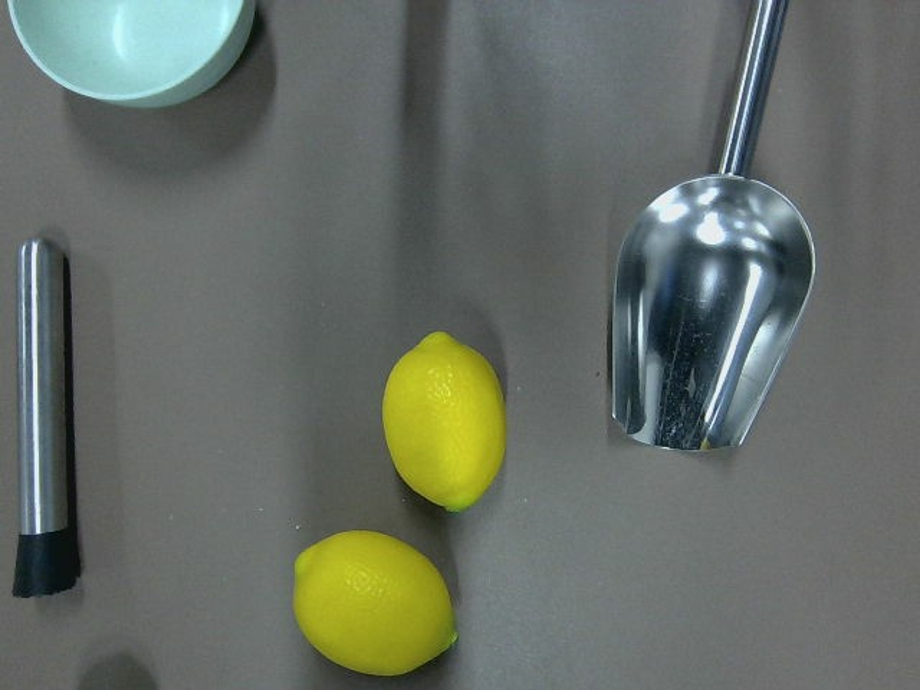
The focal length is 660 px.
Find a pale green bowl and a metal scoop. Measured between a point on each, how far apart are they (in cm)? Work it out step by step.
Pale green bowl: pixel (141, 53), depth ≈ 40.3 cm
Metal scoop: pixel (716, 258), depth ≈ 34.3 cm
Gap across the image ≈ 35.2 cm
Depth gap = 40.3 - 34.3 = 6.0 cm
Distance = sqrt(gap across the image^2 + depth gap^2) = sqrt(35.2^2 + 6.0^2) = 35.7 cm
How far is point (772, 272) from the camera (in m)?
0.336
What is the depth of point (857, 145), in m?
0.370
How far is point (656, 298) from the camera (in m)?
0.352
